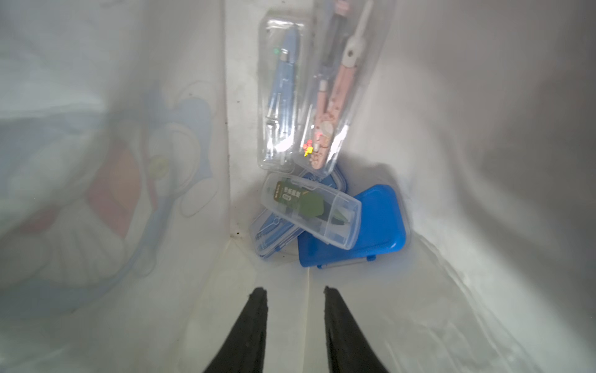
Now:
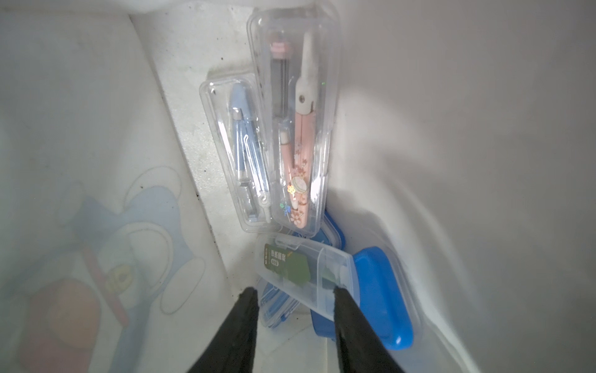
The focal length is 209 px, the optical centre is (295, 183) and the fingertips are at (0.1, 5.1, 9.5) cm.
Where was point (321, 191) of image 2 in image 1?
[342, 140]
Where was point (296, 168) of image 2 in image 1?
[327, 114]
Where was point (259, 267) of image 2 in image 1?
[267, 201]
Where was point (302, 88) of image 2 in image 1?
[352, 45]
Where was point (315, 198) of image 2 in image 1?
[337, 144]
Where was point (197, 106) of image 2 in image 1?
[249, 39]
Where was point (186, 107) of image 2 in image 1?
[240, 37]
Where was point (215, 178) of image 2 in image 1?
[245, 111]
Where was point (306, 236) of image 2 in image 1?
[319, 177]
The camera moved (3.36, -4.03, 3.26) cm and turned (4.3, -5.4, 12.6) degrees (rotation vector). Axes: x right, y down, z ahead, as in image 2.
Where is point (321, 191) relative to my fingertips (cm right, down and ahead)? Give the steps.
Same point in image 1: (342, 140)
Lens distortion: small, but non-square pixels can throw off triangulation
Depth by eye ≈ 17.0 cm
Right of the camera = (x − centre x) × depth / focal length = (321 − 295) × 17.0 / 209 = 2.1 cm
Down from the camera = (y − centre y) × depth / focal length = (191 − 183) × 17.0 / 209 = 0.7 cm
From the fingertips = (right, down, depth) − fingertips = (2.1, 0.7, 17.0) − (0.1, 5.1, 9.5) = (2.0, -4.4, 7.5) cm
Between the fingers? no
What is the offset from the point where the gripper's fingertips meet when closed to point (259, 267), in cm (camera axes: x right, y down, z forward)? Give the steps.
Same point in image 1: (267, 201)
Lens distortion: small, but non-square pixels can throw off triangulation
Depth by eye ≈ 21.2 cm
Right of the camera ≈ -3.6 cm
Down from the camera ≈ 8.0 cm
From the fingertips = (right, down, depth) − fingertips = (-3.6, 8.0, 21.2) − (0.1, 5.1, 9.5) = (-3.7, 2.9, 11.7) cm
Between the fingers? no
